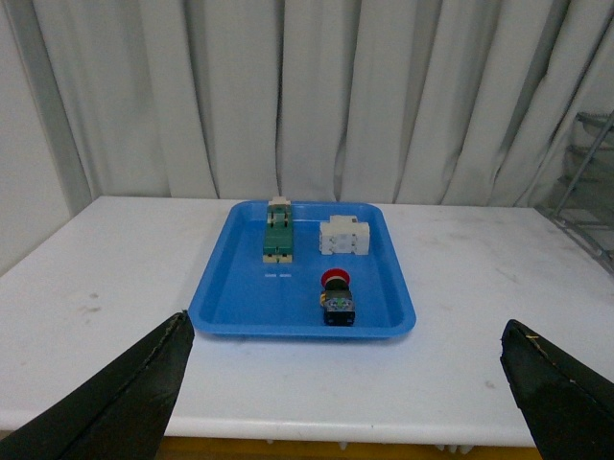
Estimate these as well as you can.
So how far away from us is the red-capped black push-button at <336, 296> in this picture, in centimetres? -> 45.8 centimetres
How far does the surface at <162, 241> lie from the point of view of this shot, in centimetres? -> 63.9 centimetres
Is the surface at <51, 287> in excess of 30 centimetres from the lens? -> yes
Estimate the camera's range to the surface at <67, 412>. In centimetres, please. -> 6.5 centimetres
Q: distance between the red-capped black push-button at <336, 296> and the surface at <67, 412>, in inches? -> 15.9 inches
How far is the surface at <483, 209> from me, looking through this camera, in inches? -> 29.8 inches
